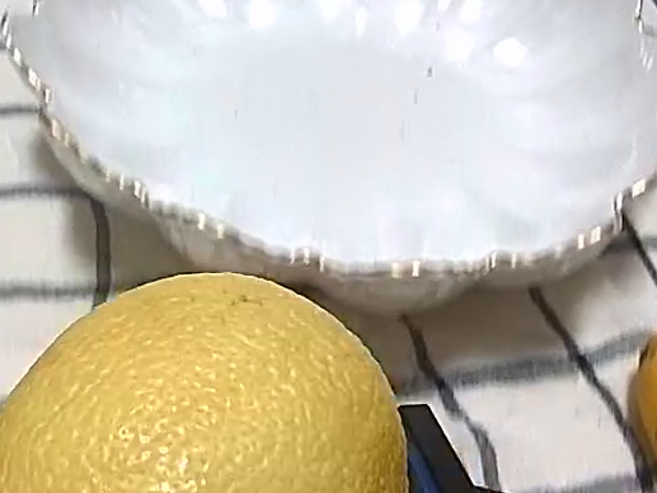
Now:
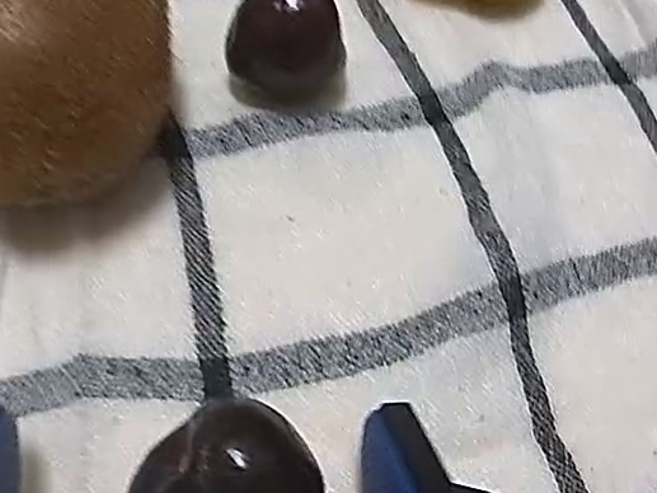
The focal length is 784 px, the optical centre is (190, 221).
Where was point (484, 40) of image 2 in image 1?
out of view
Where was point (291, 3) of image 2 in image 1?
out of view
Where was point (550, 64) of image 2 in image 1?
out of view
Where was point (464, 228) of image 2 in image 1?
out of view
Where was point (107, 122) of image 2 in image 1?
out of view
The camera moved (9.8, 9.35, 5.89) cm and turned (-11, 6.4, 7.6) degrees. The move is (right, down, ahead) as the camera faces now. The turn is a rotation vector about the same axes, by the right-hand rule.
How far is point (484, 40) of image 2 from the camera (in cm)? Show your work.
Same point in image 1: out of view, so can't triangulate
Estimated depth ≈ 18.5 cm
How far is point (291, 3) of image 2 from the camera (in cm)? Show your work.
Same point in image 1: out of view, so can't triangulate
Estimated depth ≈ 15.8 cm
